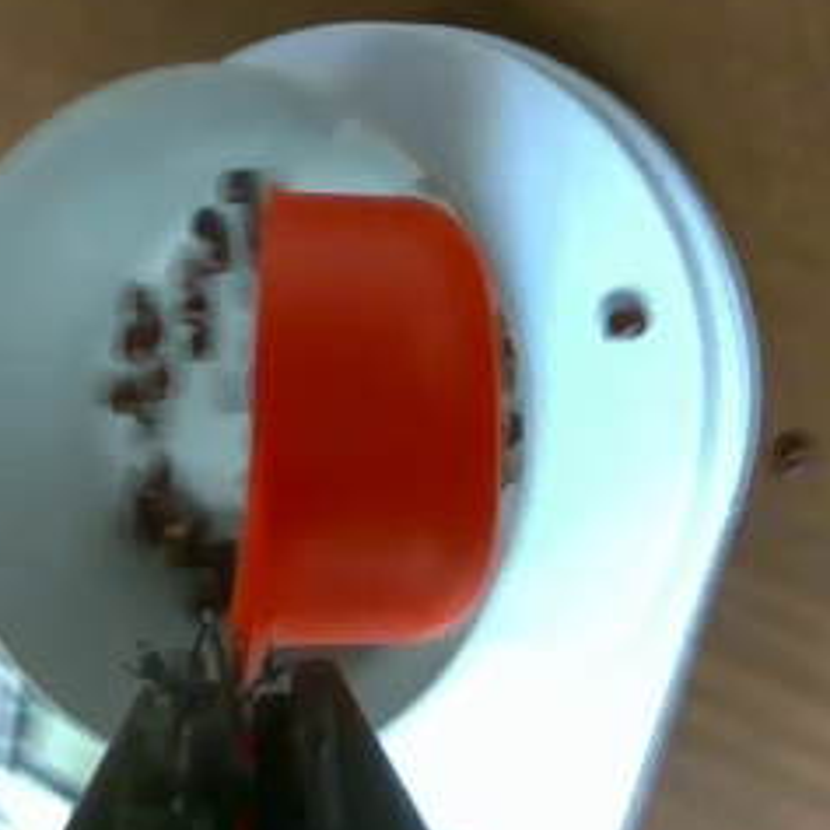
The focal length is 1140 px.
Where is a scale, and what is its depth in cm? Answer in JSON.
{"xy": [523, 751], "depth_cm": 22.3}
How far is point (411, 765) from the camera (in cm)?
23.4
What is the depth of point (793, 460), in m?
0.223
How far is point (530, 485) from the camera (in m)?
0.207
